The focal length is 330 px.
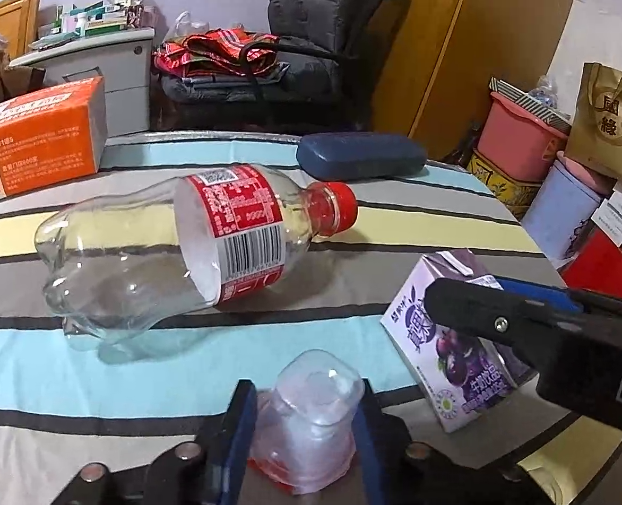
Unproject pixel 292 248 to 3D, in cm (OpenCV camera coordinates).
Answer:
(-0.8, -0.2, 14.3)

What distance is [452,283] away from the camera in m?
0.118

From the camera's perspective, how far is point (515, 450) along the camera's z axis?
0.404 ft

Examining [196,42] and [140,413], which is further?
[196,42]

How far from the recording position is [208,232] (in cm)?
11.8

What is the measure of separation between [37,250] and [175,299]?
0.062m

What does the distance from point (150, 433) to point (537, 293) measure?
0.174 metres

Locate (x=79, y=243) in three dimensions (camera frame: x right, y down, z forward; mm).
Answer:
(-84, -7, 99)

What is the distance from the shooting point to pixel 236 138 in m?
0.301

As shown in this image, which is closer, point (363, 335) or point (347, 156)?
point (363, 335)

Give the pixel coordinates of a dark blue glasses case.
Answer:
(360,155)

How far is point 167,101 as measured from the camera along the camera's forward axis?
0.689 metres

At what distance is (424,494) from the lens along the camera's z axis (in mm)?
53

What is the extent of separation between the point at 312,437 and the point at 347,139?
248 mm

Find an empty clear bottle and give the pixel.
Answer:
(179, 253)

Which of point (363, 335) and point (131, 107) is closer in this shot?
point (363, 335)

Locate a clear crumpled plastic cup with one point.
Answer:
(312, 431)

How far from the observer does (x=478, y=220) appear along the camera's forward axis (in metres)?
0.299

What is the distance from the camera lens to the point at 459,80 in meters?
0.725

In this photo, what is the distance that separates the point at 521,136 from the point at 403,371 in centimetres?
88.0
